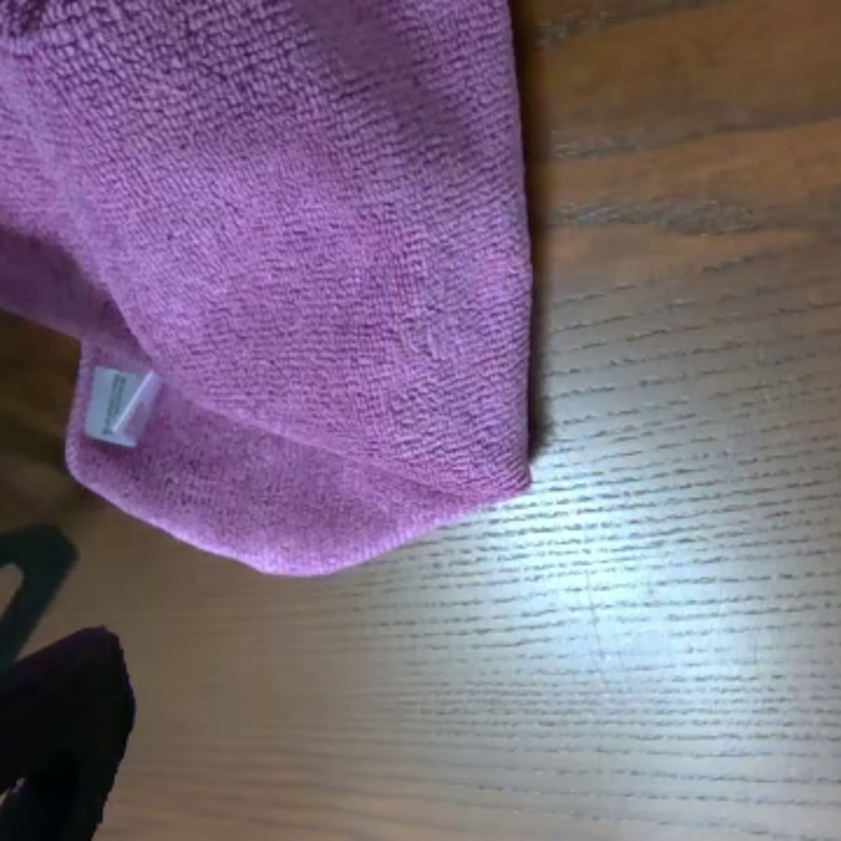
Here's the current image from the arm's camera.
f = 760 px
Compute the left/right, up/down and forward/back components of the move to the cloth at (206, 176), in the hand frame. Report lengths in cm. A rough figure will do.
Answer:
left by 6 cm / up by 5 cm / forward by 8 cm
